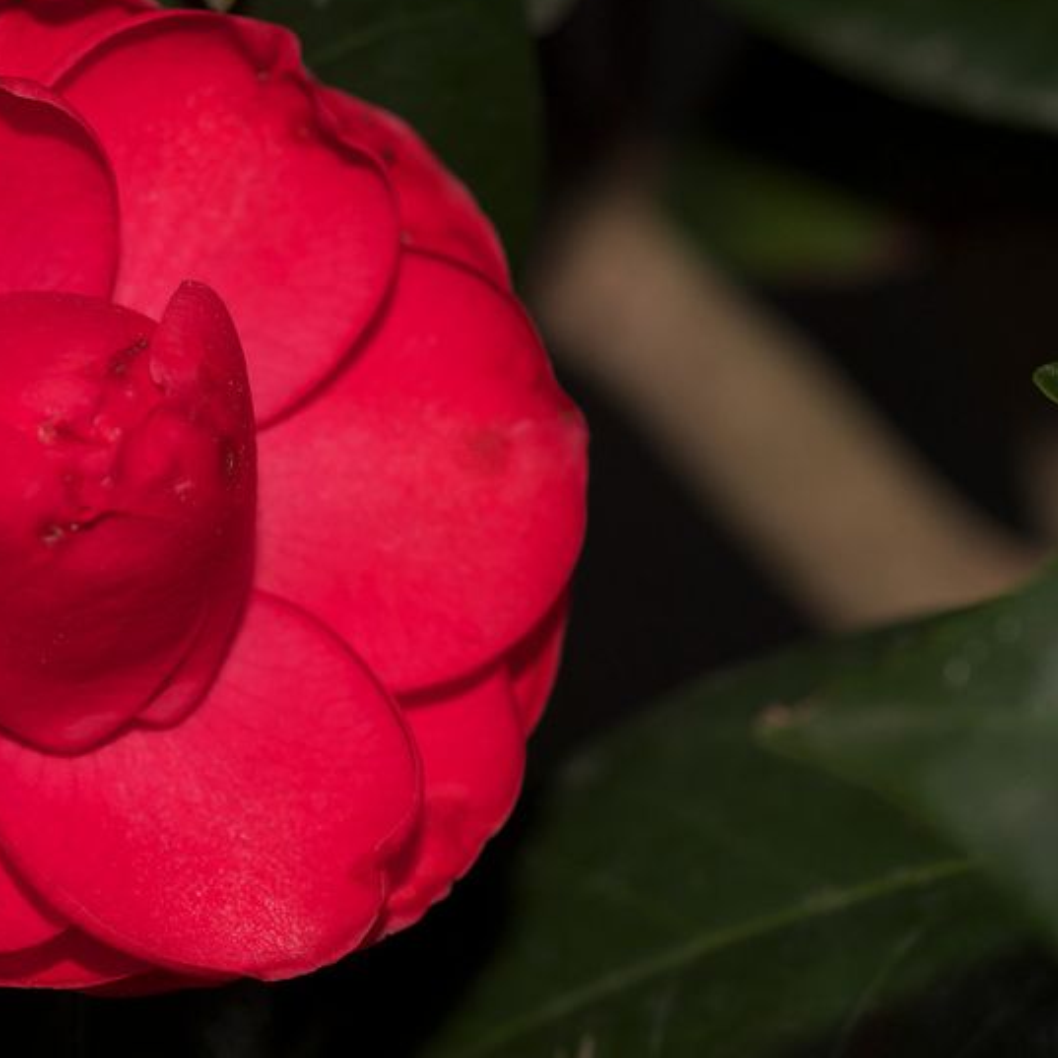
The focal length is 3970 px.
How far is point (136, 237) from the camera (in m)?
0.30
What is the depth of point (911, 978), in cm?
33.5
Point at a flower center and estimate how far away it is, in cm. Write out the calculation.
Pixel: (62, 509)
Endpoints: (52, 745), (71, 298)
Size in pixels = √((71 - 52)² + (745 - 298)²) = 447 px
Real size ≈ 3.2 cm
Distance = focal length · real size / size in pixels = 3970 · 3.2 / 447 = 28.4 cm
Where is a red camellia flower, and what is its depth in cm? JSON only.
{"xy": [83, 505], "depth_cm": 27.6}
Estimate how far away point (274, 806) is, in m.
0.29
